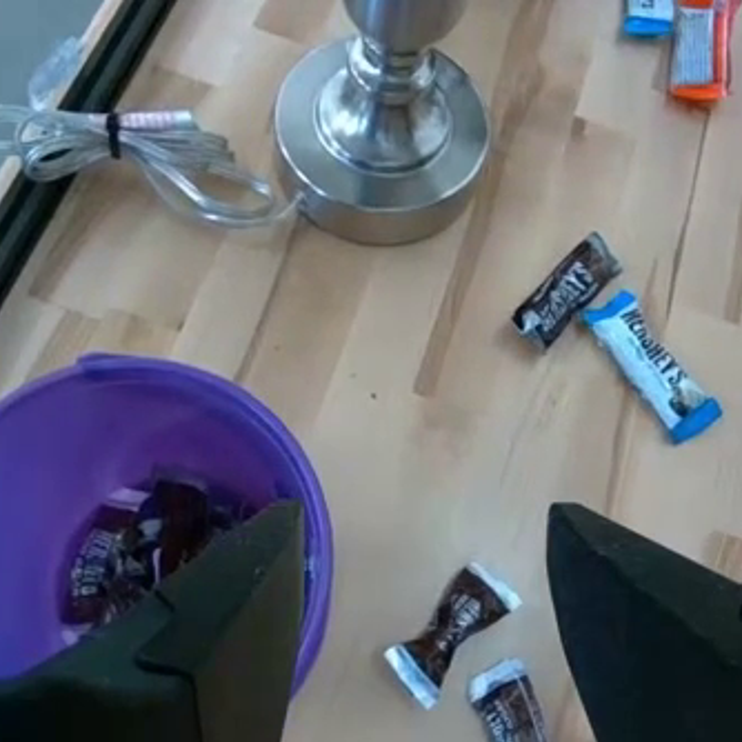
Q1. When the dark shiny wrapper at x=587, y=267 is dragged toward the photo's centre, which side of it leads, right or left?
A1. Left.

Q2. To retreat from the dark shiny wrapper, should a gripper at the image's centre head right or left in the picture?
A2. Left.

